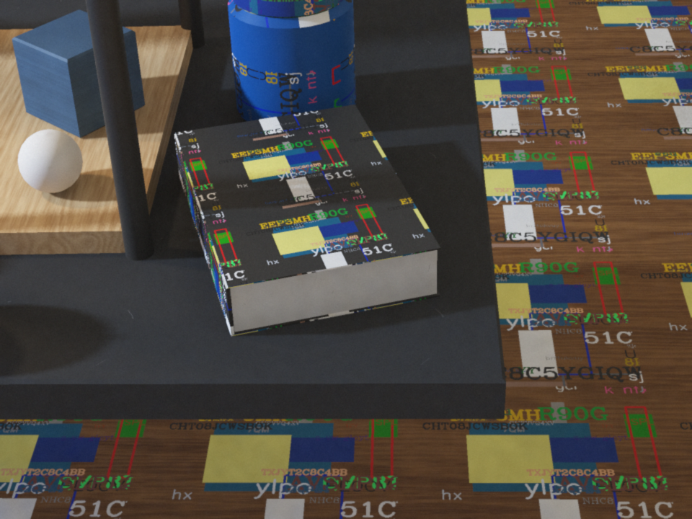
What is the distance between the camera and the block near (68, 73)? (Unit: millimeters) Digits only.
879

What is the distance between the camera and the book near (303, 219)? (Unit: millimeters) Digits only.
781

What is the distance between the camera and the ball near (50, 161)? (Unit: millimeters) Digits only.
823

What is the distance between the camera and the surface at (272, 265)? (Unit: millimeters) Digits only.
742

What is the distance between the camera and the surface at (280, 132)? (Unit: millimeters) Digits only.
870

What is the distance between the camera and the surface at (259, 292)? (Unit: millimeters) Digits only.
737

distance camera the surface at (316, 276)
(Unit: millimeters) Digits only.
741

Would you say the surface at (610, 470) is behind the surface at (512, 327), depth-wise, from the camera's view? Write 1 for yes and 0 for no.
0

